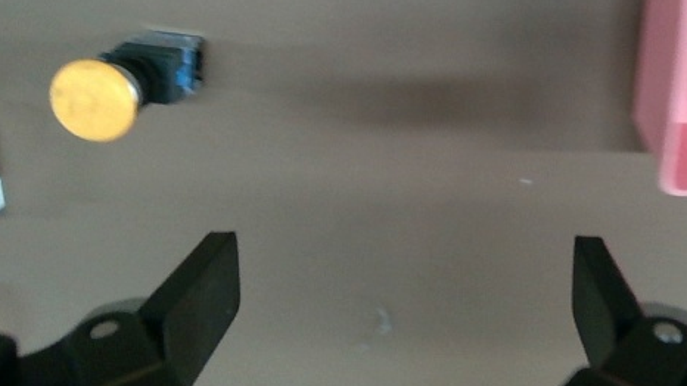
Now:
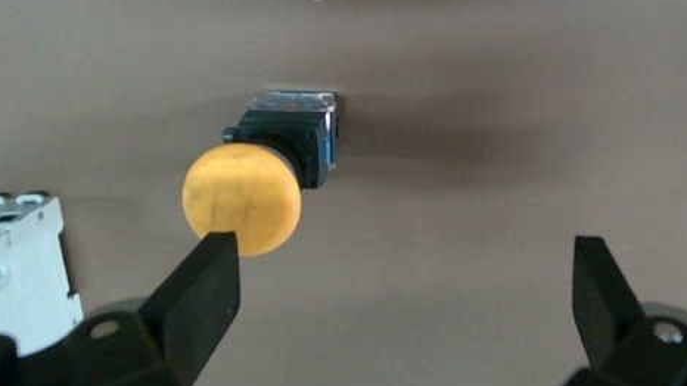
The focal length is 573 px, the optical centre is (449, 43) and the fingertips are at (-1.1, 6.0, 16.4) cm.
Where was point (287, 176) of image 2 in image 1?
[125, 86]
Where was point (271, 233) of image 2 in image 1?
[110, 124]
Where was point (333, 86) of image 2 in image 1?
[201, 31]
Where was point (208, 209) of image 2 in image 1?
[67, 104]
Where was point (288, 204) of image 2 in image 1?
[123, 105]
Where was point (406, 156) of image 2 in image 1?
[254, 91]
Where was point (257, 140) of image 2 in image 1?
[118, 62]
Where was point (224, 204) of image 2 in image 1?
[79, 101]
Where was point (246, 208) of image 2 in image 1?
[93, 105]
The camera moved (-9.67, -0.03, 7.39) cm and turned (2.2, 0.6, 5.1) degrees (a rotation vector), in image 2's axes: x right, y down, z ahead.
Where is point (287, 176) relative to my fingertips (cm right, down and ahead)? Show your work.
Same point in image 1: (125, 86)
Lens distortion: small
Corrected for the turn = (125, 86) rotated by (-2.2, -0.6, -5.1) degrees = (122, 138)
Disparity in x = 122 − 287 = -165 px
Pixels from centre = 122 − 449 = -327 px
Depth = (focal length × move right − pixels from centre × move ahead) ÷ disparity = (573 × (-9.67) − (-327) × 7.39) ÷ (-165) = (-5540.91 − (-2416.53)) ÷ (-165) = -3124.38 ÷ (-165) = 18.9 cm
Right of the camera = (x − centre x) × depth ÷ focal length = (287 − 449) × 18.9 ÷ 573 = -5.3 cm
Down from the camera = (y − centre y) × depth ÷ focal length = (176 − 43) × 18.9 ÷ 573 = 4.4 cm
Offset = (right, down, depth) − fingertips = (-5.3, 4.4, 18.9) − (-1.1, 6.0, 16.4) = (-4.2, -1.6, 2.5) cm
Would the fingertips close on that exact spot? no
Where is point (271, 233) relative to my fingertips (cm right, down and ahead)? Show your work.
Same point in image 1: (110, 124)
Lens distortion: small
Corrected for the turn = (110, 124) rotated by (-2.2, -0.6, -5.1) degrees = (109, 178)
Disparity in x = 109 − 271 = -162 px
Pixels from centre = 109 − 449 = -340 px
Depth = (focal length × move right − pixels from centre × move ahead) ÷ disparity = (573 × (-9.67) − (-340) × 7.39) ÷ (-162) = (-5540.91 − (-2512.6)) ÷ (-162) = -3028.31 ÷ (-162) = 18.7 cm
Right of the camera = (x − centre x) × depth ÷ focal length = (271 − 449) × 18.7 ÷ 573 = -5.8 cm
Down from the camera = (y − centre y) × depth ÷ focal length = (233 − 43) × 18.7 ÷ 573 = 6.2 cm
Offset = (right, down, depth) − fingertips = (-5.8, 6.2, 18.7) − (-1.1, 6.0, 16.4) = (-4.7, 0.2, 2.3) cm
Would the fingertips close on that exact spot? no
